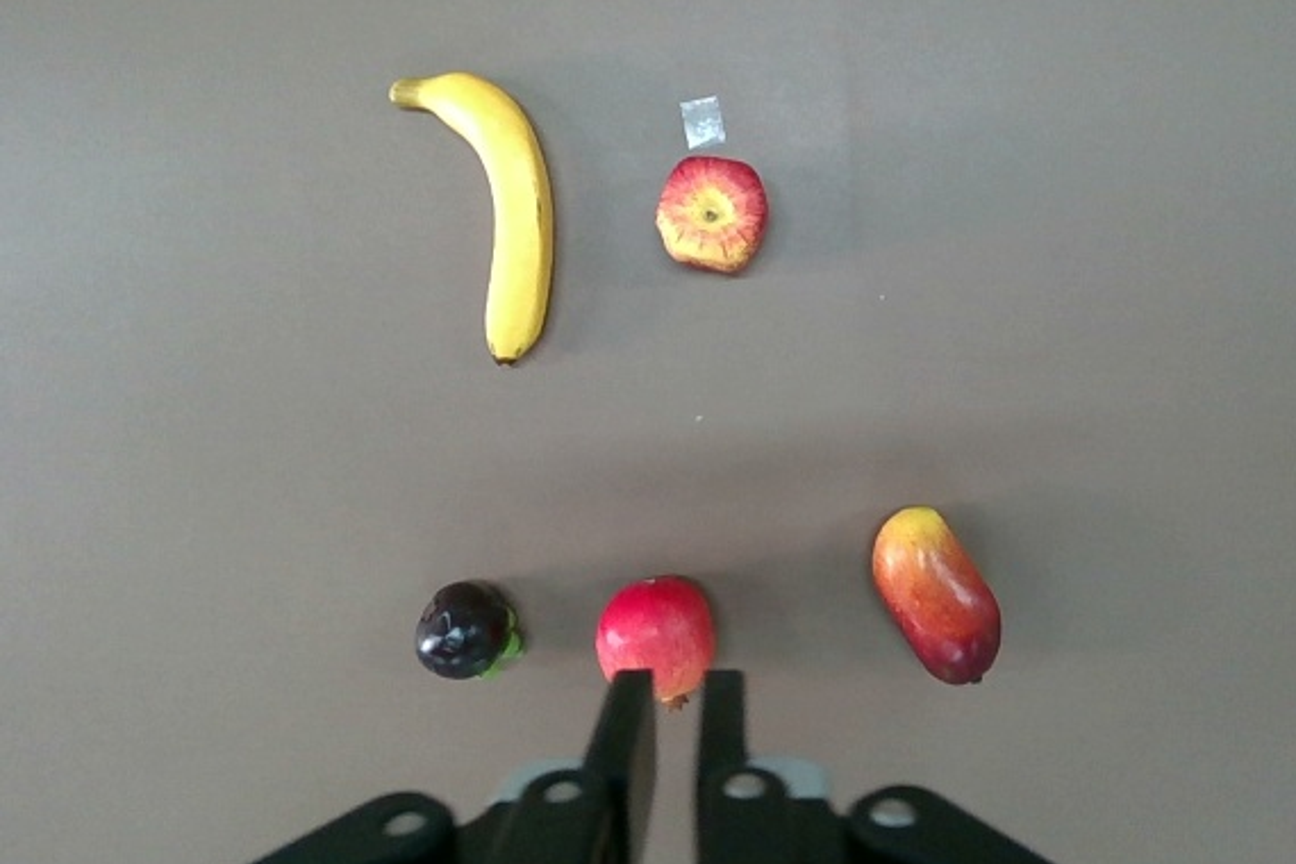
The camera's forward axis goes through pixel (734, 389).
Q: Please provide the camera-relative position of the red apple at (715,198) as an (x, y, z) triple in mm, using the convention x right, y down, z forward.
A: (-12, -112, 519)
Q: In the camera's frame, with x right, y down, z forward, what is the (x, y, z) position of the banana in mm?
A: (-170, -180, 547)
